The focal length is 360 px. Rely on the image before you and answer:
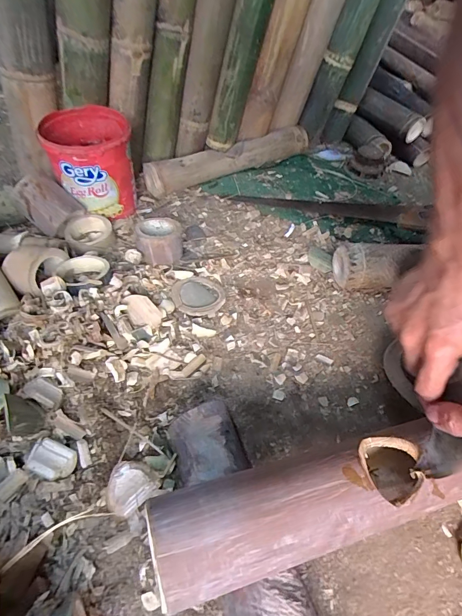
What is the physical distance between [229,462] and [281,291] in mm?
305

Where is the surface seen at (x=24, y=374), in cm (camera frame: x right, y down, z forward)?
(-24.3, 7.8, 41.8)

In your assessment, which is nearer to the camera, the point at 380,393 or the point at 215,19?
the point at 380,393

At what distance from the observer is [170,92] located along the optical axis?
0.696 metres

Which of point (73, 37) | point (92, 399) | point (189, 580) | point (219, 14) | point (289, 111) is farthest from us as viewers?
point (289, 111)

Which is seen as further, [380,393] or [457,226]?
[380,393]

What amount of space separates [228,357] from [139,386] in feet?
0.420

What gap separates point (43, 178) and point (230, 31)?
463 millimetres

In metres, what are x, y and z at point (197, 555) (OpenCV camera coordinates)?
(-0.023, 0.173, 0.248)

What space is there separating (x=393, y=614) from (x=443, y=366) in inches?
9.55

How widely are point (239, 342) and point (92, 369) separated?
204mm

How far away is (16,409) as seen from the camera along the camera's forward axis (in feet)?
1.220

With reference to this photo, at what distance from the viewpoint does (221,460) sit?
0.364 meters

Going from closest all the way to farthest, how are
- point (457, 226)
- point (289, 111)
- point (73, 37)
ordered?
point (457, 226) < point (73, 37) < point (289, 111)

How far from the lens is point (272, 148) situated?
812 mm

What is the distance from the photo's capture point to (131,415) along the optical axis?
0.437 meters

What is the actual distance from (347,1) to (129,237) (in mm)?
645

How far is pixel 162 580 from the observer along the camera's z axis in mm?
239

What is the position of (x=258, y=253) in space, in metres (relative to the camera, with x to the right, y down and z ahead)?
(0.051, -0.098, 0.645)

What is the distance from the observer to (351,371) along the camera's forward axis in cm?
49.9

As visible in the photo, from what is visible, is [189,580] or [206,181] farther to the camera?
[206,181]

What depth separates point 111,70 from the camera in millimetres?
607

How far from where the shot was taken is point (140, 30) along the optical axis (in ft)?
1.896
